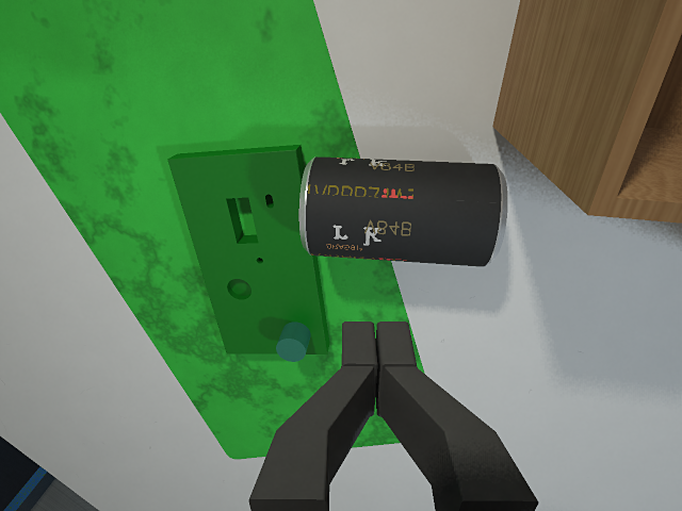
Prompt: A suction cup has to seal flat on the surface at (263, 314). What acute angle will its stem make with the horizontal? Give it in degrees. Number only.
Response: 90

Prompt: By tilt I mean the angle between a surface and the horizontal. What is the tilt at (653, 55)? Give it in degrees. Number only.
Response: 1

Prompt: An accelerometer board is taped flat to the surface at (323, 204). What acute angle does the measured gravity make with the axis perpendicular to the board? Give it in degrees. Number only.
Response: 25

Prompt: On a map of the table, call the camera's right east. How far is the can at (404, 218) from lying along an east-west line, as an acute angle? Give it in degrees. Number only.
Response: 0

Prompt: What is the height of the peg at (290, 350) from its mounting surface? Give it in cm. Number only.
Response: 2

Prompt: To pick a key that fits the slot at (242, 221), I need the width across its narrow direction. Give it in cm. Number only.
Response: 2

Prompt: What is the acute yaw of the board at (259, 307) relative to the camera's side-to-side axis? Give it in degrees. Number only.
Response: 84

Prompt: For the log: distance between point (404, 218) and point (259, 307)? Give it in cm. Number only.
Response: 16

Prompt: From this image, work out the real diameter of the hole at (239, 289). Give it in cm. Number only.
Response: 2

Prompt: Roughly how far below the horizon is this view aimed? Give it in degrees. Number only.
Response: 61

